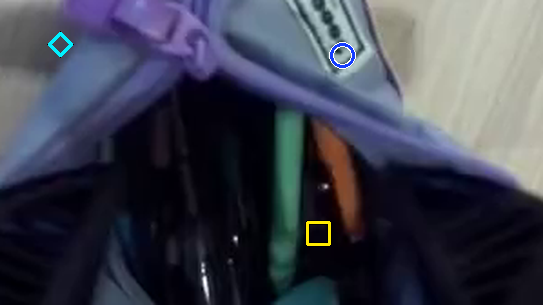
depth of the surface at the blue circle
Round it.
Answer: 8 in or so.
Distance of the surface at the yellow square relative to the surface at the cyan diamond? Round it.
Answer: Estimated: 5 in.
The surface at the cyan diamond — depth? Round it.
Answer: Approximately 9 in.
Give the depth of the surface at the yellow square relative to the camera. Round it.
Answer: Looks like 9 in.
